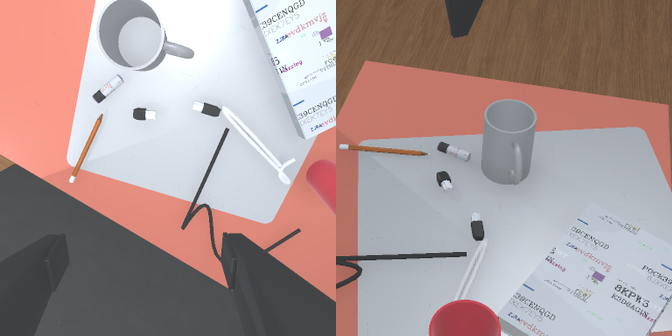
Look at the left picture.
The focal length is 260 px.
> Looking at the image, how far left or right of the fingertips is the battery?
left by 7.4 cm
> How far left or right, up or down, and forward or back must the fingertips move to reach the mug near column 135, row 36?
left by 3.2 cm, up by 12.1 cm, forward by 30.3 cm
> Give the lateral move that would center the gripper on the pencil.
left by 11.7 cm
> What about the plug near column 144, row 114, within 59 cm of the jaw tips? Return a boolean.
true
